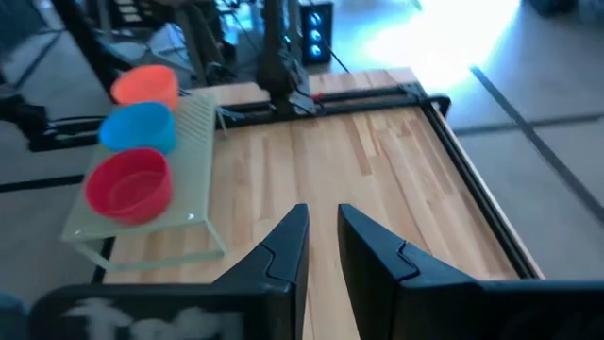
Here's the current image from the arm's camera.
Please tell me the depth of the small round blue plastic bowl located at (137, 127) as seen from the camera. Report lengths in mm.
548 mm

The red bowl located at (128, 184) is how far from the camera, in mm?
499 mm

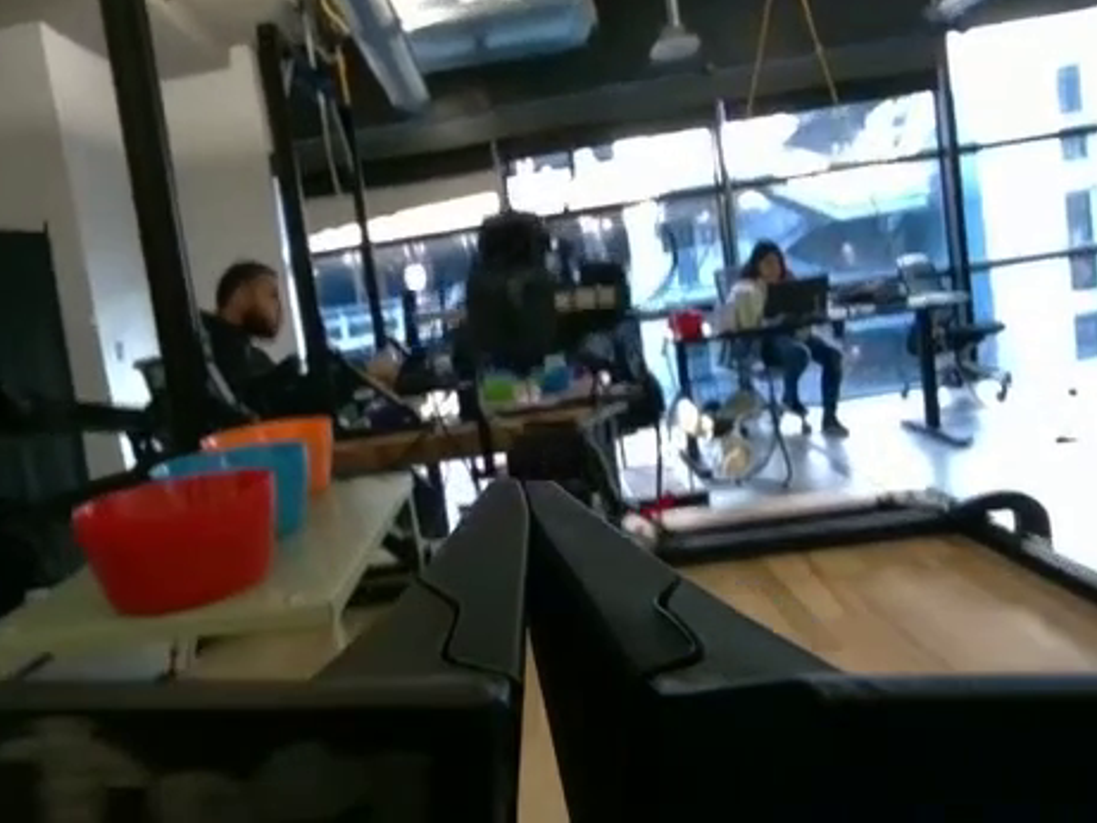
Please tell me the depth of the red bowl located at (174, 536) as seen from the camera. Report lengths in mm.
422 mm

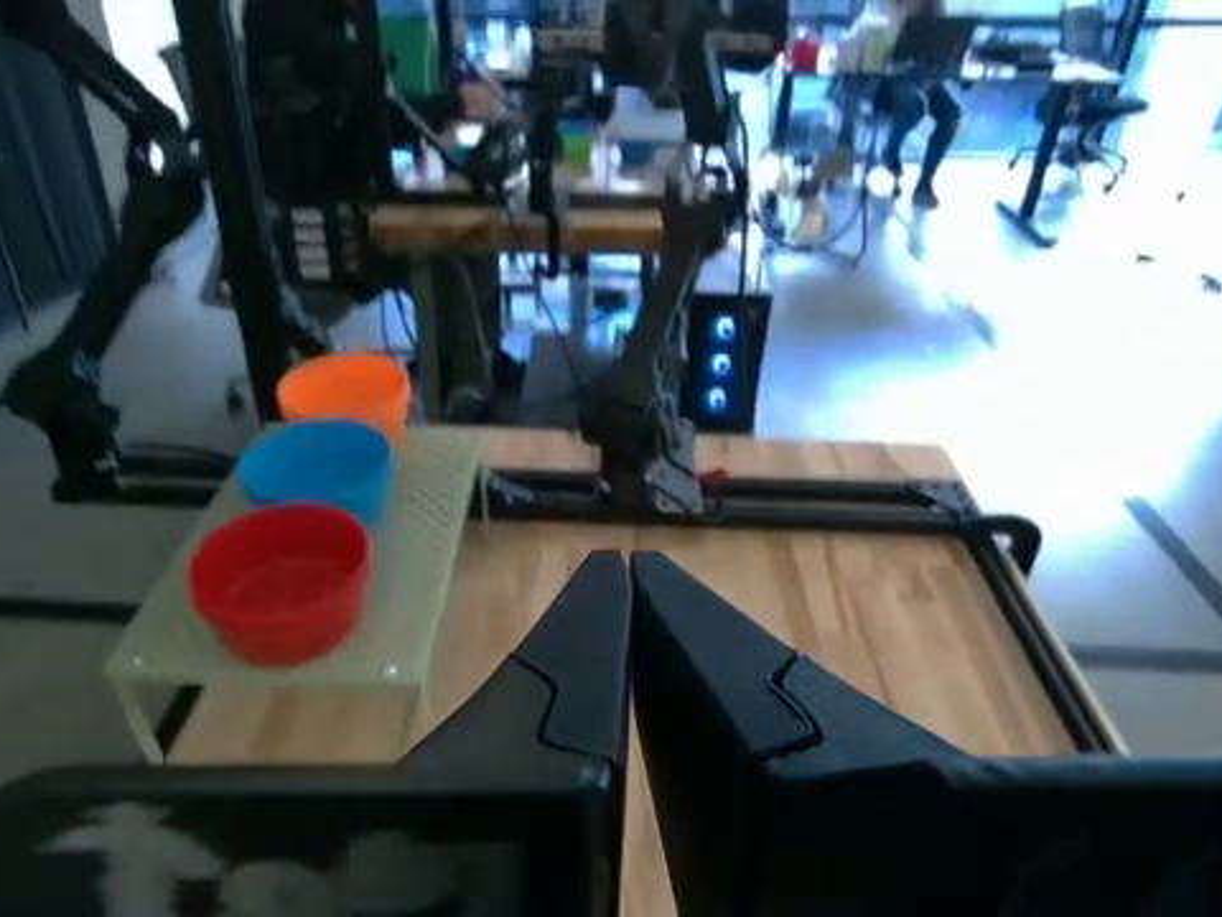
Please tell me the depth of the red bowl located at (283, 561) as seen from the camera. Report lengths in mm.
613 mm

